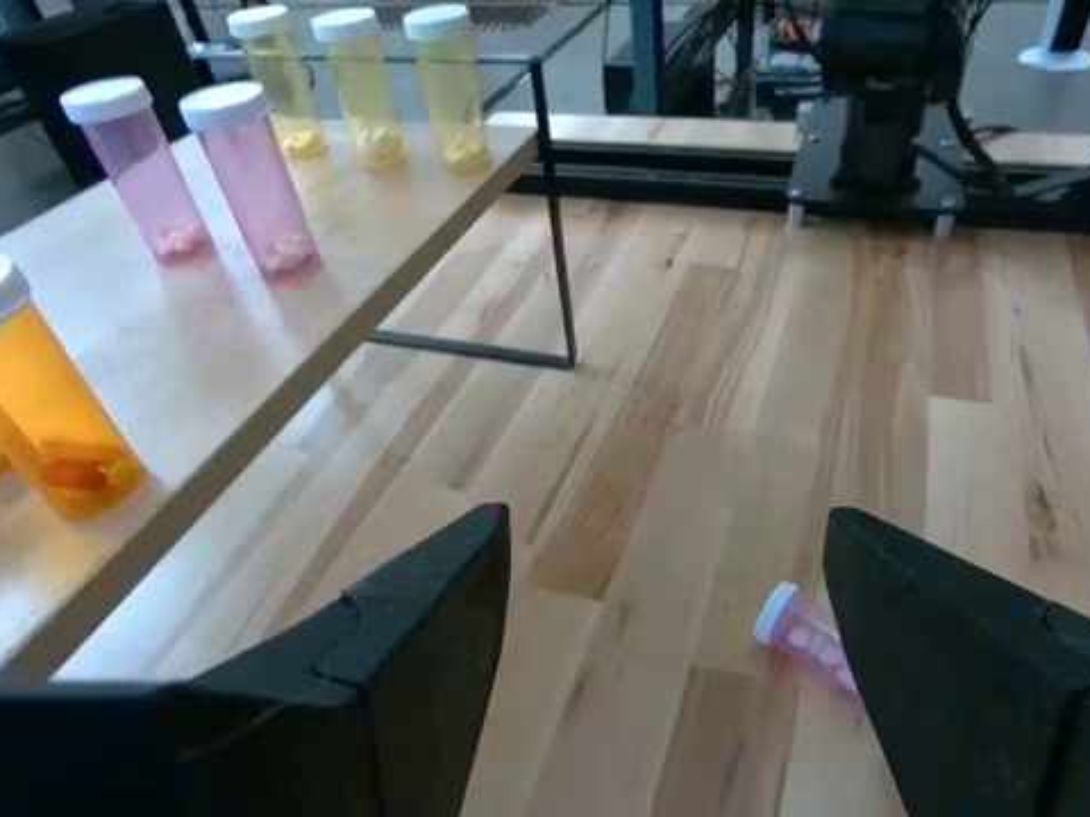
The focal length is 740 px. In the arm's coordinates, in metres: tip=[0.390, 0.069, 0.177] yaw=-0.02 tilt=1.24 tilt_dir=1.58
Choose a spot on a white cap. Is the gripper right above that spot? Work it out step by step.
White cap: at (225, 105)
Where the gripper would land: below the picture
Gap right in the picture ≈ -0.131 m
Gap up in the picture ≈ 0.166 m
Picture right, in the arm's axes = (cos(yaw), sin(yaw)) = (cos(-0.02), sin(-0.02)) = (1.000, -0.020)
Picture up, in the arm's axes = (-sin(yaw), cos(yaw)) = (0.020, 1.000)
Move = gap right · picture right + gap up · picture up = -0.131 · (1.000, -0.020) + 0.166 · (0.020, 1.000) = (-0.128, 0.169) m
Goal = tip + move = (0.390, 0.069) + (-0.128, 0.169) = (0.262, 0.238) m
Length of the move = √((-0.128)² + 0.169²) = 0.212 m
Lined up (within 0.02 m)? 0.212 ≥ 0.02, so no
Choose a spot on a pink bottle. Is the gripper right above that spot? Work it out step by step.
Pink bottle: at (107, 103)
Where the gripper would land: below the picture
Gap right in the picture ≈ -0.183 m
Gap up in the picture ≈ 0.187 m
Picture right, in the arm's axes = (cos(yaw), sin(yaw)) = (cos(-0.02), sin(-0.02)) = (1.000, -0.020)
Picture up, in the arm's axes = (-sin(yaw), cos(yaw)) = (0.020, 1.000)
Move = gap right · picture right + gap up · picture up = -0.183 · (1.000, -0.020) + 0.187 · (0.020, 1.000) = (-0.179, 0.191) m
Goal = tip + move = (0.390, 0.069) + (-0.179, 0.191) = (0.211, 0.260) m
Length of the move = √((-0.179)² + 0.191²) = 0.262 m
Lined up (within 0.02 m)? 0.262 ≥ 0.02, so no
